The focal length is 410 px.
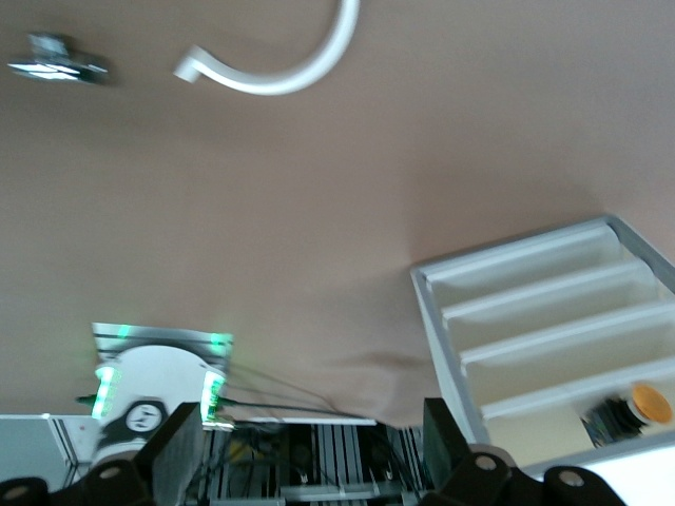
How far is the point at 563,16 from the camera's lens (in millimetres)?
374

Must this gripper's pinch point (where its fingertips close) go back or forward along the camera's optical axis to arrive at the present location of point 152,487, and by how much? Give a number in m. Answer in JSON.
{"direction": "back", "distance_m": 0.053}

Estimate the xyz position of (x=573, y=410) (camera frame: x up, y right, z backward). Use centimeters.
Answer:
(-15.6, 23.6, -41.2)

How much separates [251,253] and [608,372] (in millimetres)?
427

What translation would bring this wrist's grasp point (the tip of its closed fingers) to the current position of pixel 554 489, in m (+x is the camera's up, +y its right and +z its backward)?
(0.008, 0.060, 0.070)

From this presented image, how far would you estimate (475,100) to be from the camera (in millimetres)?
420

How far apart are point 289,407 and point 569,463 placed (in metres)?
0.56

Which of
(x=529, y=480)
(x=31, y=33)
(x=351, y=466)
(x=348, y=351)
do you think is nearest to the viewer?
(x=529, y=480)

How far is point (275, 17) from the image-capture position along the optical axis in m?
0.35

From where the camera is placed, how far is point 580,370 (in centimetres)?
43.1

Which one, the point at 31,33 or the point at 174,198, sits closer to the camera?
the point at 31,33

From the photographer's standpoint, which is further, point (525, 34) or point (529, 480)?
point (525, 34)

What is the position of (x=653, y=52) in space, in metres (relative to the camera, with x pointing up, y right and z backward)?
(0.206, 0.312, -0.406)

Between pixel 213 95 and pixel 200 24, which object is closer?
pixel 200 24

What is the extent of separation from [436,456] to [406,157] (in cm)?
37.3

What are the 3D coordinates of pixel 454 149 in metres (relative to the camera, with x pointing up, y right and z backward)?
(0.121, 0.126, -0.455)

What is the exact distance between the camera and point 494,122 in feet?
1.44

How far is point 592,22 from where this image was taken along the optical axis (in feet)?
1.25

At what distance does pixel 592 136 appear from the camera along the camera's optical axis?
46.3 cm

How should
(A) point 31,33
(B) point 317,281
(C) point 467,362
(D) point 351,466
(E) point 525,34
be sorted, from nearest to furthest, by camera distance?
(A) point 31,33
(E) point 525,34
(C) point 467,362
(B) point 317,281
(D) point 351,466

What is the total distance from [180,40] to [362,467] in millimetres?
1536

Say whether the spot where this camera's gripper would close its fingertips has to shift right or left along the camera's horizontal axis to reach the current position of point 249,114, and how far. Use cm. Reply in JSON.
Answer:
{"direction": "left", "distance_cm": 8.0}

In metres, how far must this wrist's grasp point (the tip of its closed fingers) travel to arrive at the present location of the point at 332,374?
0.59

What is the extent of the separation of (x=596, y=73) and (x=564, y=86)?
3.2 centimetres

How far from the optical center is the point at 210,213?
0.48m

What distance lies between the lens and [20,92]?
14.40 inches

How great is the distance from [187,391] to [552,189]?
0.58m
